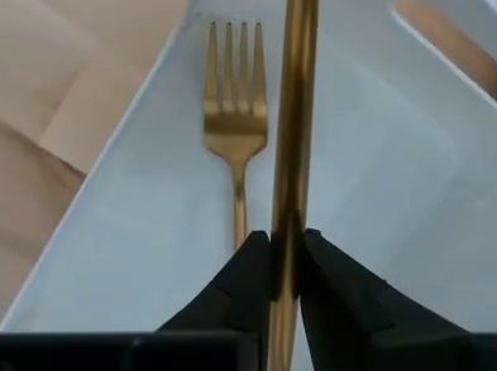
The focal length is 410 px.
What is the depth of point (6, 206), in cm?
15.7
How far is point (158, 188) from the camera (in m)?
0.163
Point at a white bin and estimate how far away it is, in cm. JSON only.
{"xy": [493, 207], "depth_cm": 18.7}
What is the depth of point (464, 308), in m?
0.201
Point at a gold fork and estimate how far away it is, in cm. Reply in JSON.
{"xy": [234, 111], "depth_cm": 14.9}
